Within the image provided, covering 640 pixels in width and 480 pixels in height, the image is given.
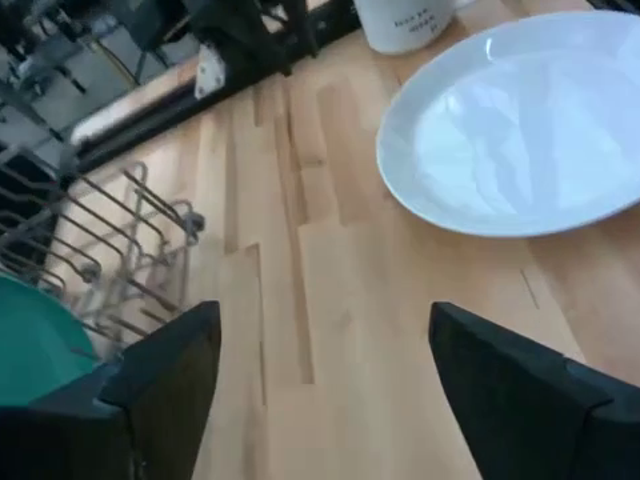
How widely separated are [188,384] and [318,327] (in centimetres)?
28.0

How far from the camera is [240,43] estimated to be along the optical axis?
551 mm

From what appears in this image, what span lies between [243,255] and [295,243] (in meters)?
0.058

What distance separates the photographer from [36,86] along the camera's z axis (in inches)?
129.46

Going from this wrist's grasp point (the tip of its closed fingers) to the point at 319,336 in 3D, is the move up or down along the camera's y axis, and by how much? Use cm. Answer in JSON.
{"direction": "down", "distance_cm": 5.8}

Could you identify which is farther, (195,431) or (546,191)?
(546,191)

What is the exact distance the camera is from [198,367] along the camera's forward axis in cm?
8.4

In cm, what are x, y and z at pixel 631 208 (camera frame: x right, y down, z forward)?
(21.0, -2.1, 30.6)

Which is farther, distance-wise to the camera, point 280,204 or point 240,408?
point 280,204

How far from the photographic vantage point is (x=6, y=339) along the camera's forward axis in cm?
38.3

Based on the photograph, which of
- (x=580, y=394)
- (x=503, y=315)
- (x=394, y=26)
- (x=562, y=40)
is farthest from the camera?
(x=394, y=26)

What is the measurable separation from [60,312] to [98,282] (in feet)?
0.275

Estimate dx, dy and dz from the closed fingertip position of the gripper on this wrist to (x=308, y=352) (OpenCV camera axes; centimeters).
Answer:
(-1.1, 7.0, 23.5)

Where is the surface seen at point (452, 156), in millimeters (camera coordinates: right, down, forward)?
(115, -73, 387)

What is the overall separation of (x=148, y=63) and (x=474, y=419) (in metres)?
3.363

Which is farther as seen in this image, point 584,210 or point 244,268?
point 244,268

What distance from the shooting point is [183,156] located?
579 millimetres

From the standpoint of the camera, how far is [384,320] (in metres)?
0.333

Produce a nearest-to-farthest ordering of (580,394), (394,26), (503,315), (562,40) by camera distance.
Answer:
(580,394), (503,315), (562,40), (394,26)

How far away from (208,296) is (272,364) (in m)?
0.110

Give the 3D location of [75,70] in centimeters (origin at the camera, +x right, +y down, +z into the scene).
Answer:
(-195.4, -135.9, 329.6)

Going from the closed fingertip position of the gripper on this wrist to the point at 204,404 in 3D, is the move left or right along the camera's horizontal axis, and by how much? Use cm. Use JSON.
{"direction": "left", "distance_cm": 2.6}

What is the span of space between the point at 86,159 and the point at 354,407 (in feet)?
1.973

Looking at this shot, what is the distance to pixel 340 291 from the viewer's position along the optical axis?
36.3 cm

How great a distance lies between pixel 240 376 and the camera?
357mm

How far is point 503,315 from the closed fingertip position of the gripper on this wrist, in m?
0.229

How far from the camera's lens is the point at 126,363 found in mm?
69
